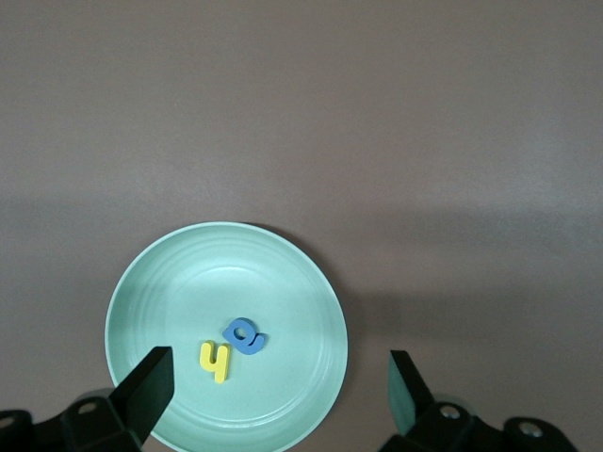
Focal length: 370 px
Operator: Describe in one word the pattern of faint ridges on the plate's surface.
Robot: Concentric
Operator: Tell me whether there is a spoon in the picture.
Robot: No, there isn't.
Operator: What's the camera depth reading for point (548, 382)?
Robot: 306 millimetres.
Operator: Tell me the distance from the viewpoint to point (252, 25).
Robot: 306 millimetres.
Operator: What's the depth to the blue a-like letter located at (245, 335)?
Robot: 315 millimetres.
Operator: Depth to point (118, 191), please.
Robot: 320 millimetres.
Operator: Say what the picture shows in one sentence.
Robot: A pale mint-green plate holding a yellow number-four-shaped piece and a blue letter-like piece sits on a plain grayish-brown surface, with two black gripper fingers at the bottom edge.
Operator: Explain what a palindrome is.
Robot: A palindrome is a word or phrase that reads the same forwards and backwards.
